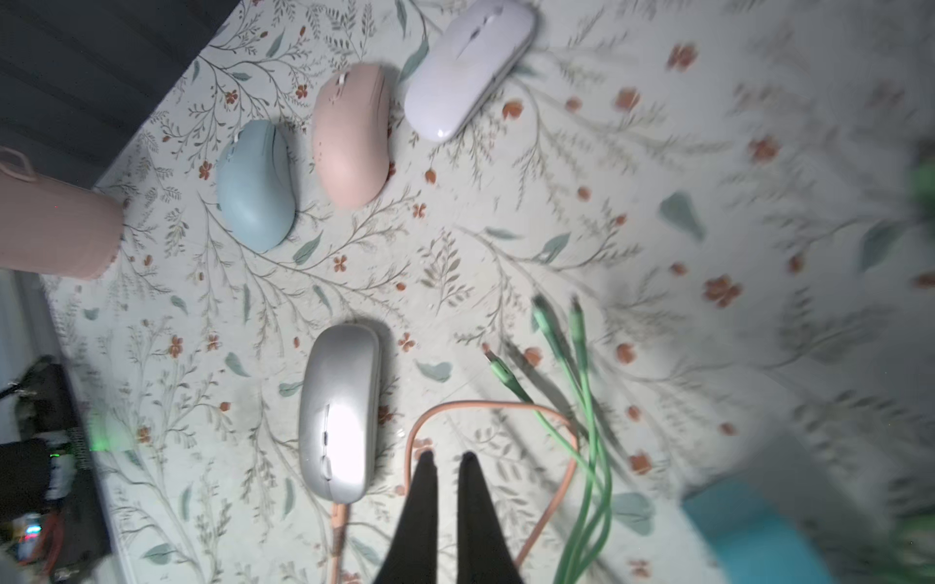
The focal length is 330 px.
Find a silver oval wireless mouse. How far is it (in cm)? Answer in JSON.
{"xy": [339, 412], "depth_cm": 21.6}
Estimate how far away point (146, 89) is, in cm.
40.2
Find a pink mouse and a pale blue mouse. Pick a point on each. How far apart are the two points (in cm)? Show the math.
Pink mouse: pixel (350, 136), depth ≈ 23.7 cm
Pale blue mouse: pixel (256, 187), depth ≈ 26.1 cm
Difference in the image plane ≈ 8.7 cm
Depth difference = 26.1 - 23.7 = 2.4 cm
Distance = sqrt(difference in the image plane^2 + depth difference^2) = sqrt(8.7^2 + 2.4^2) = 9.0 cm
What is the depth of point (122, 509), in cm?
29.1
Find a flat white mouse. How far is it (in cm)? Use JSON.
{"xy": [468, 67], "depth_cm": 22.7}
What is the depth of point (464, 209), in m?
0.237
